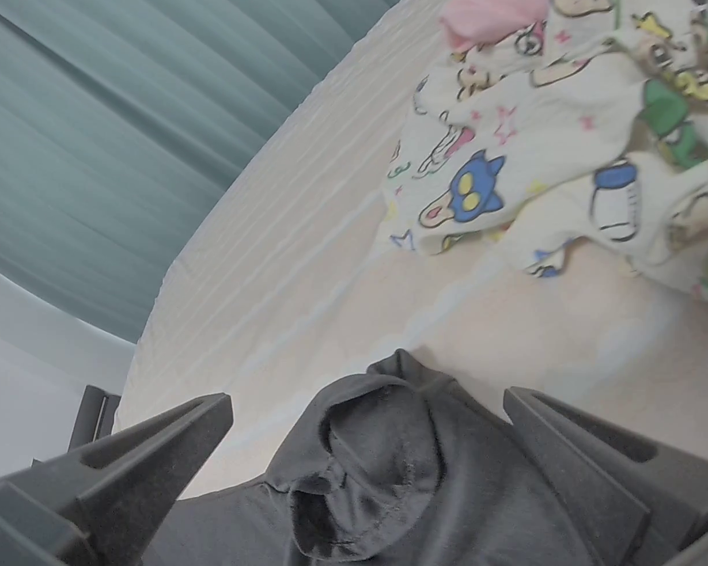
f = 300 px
Between the point at column 574, row 225 and the point at column 609, row 148, the one more in the foreground is the point at column 609, row 148.
From the viewpoint of this photo, the point at column 569, row 300 is 12.3 cm away.
The Euclidean distance from the point at column 230, row 189 to the point at column 330, row 303 measures 93.5 cm.
